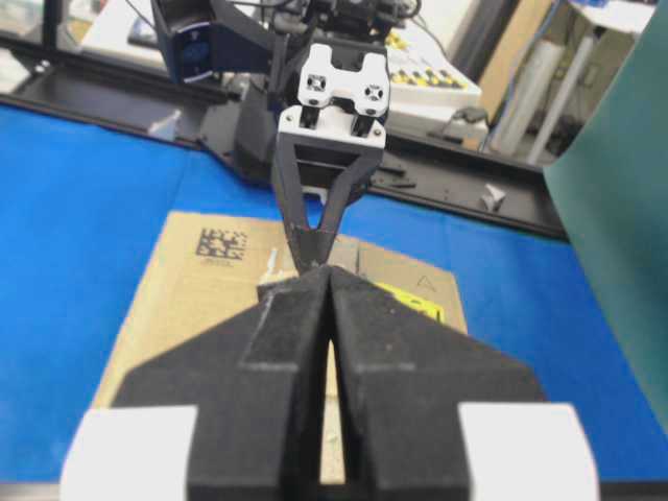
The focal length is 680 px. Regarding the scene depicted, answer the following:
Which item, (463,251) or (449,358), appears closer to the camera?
(449,358)

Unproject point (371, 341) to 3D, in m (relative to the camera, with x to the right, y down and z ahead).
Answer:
(0.006, 0.012, 0.101)

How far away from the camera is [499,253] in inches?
30.42

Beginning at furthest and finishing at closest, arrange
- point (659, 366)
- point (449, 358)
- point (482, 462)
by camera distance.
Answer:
point (659, 366) → point (449, 358) → point (482, 462)

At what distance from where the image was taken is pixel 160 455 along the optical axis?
0.079m

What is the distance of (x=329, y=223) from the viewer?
37.6 centimetres

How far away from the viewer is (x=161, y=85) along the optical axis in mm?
872

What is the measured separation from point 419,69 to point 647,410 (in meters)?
0.859

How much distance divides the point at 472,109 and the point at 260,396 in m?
1.239

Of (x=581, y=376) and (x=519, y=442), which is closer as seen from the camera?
(x=519, y=442)

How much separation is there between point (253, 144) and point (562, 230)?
401 millimetres

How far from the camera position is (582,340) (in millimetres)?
674

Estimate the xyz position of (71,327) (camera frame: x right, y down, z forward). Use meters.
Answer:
(-0.191, 0.049, 0.500)

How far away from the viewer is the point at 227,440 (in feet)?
0.262

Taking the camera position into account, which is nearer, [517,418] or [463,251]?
[517,418]

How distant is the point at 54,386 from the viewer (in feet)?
1.485

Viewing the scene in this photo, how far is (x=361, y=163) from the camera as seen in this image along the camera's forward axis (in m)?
0.394

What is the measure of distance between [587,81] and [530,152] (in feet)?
1.476

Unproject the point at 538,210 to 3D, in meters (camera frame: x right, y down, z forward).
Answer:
(0.274, -0.066, 0.896)

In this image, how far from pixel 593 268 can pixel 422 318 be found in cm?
71.2

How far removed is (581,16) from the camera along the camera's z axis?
9.220 ft

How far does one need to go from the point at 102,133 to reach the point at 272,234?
375mm

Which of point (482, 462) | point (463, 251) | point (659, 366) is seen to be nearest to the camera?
point (482, 462)
